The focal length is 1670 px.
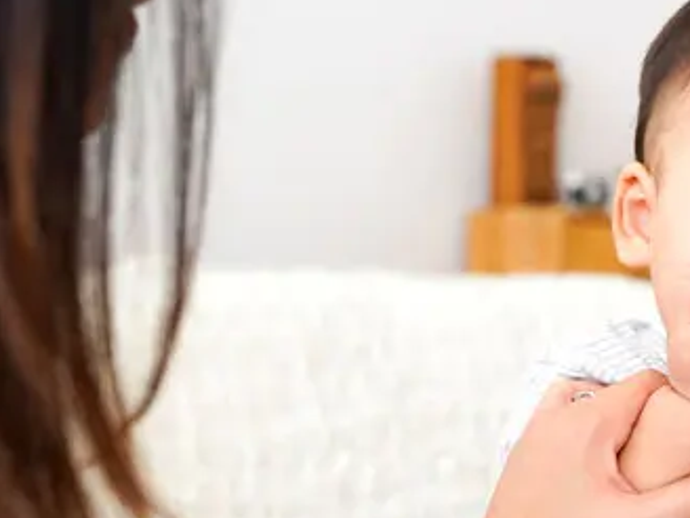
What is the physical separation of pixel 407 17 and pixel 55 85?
3.09 meters

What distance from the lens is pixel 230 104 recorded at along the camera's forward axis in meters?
3.24

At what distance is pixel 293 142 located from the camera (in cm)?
352

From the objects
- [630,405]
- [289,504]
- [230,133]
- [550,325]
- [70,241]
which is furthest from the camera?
[230,133]

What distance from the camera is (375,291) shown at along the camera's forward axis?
1.88 m

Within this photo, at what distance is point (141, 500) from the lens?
68 centimetres

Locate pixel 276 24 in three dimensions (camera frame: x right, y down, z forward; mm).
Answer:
(-139, -479, 3448)

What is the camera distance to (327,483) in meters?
1.59

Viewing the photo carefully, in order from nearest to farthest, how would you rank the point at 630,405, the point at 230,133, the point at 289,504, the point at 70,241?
the point at 70,241, the point at 630,405, the point at 289,504, the point at 230,133

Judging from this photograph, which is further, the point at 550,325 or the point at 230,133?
the point at 230,133

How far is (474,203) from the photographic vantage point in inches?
152

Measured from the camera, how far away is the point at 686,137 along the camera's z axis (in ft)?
3.02

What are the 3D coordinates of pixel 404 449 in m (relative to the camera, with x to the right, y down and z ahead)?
(0.06, 0.19, 1.66)

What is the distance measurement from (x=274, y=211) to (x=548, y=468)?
2633 millimetres

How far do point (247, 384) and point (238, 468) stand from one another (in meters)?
0.11

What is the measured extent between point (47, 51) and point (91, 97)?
4 cm

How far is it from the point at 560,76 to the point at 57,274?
3362 millimetres

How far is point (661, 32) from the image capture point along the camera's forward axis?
98 centimetres

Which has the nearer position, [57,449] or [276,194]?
[57,449]

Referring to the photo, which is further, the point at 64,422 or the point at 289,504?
the point at 289,504

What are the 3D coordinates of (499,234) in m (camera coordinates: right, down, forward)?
(0.34, -0.05, 3.70)

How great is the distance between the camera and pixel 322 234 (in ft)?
11.8

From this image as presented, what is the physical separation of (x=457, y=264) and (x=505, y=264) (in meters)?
0.18
